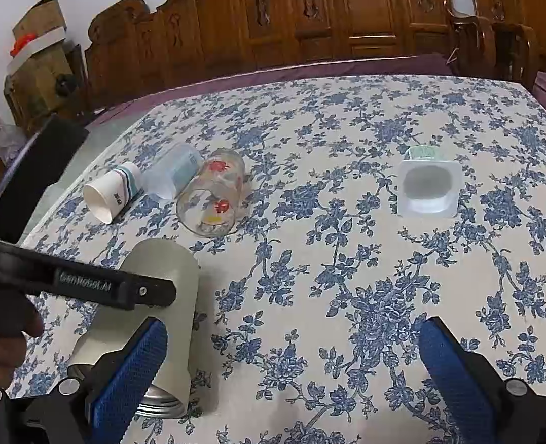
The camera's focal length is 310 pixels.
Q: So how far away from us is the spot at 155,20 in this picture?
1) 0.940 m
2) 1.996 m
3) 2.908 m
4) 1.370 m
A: 4) 1.370 m
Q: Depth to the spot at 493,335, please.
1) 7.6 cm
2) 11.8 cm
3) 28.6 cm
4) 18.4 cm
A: 4) 18.4 cm
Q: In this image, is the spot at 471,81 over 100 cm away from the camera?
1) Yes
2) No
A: 2) No
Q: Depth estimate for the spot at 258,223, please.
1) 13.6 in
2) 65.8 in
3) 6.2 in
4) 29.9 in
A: 1) 13.6 in
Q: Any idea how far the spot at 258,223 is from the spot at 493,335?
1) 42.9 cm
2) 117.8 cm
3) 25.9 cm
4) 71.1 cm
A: 3) 25.9 cm
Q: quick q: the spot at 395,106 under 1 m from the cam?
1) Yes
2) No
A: 1) Yes
